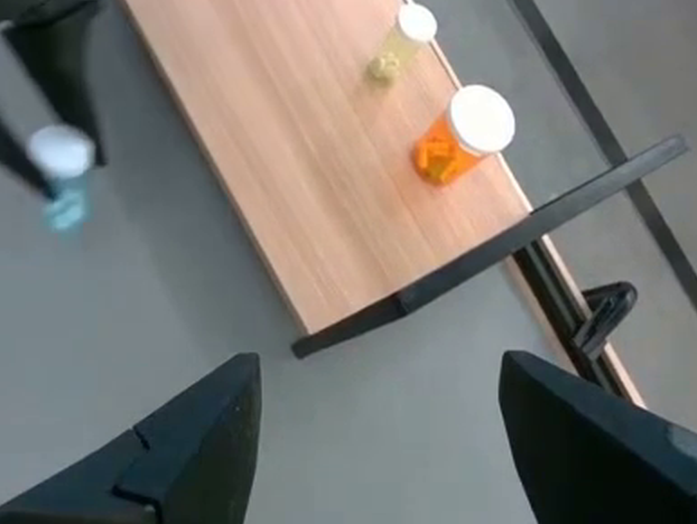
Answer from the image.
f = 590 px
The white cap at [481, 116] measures 43mm across.
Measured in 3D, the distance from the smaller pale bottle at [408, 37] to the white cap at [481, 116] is 68mm.
